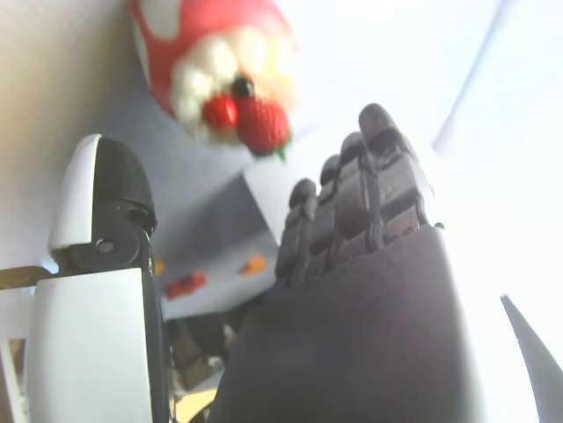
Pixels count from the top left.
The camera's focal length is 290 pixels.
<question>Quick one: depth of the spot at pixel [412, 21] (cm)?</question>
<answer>about 20.3cm</answer>
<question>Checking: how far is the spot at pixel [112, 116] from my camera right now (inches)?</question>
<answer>about 6.0in</answer>
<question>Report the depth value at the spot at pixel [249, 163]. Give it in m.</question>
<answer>about 0.253m</answer>
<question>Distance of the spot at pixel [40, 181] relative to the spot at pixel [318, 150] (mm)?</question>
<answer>about 187mm</answer>
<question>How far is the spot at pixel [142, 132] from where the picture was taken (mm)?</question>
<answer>about 171mm</answer>
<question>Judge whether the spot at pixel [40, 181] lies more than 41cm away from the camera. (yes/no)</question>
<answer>no</answer>
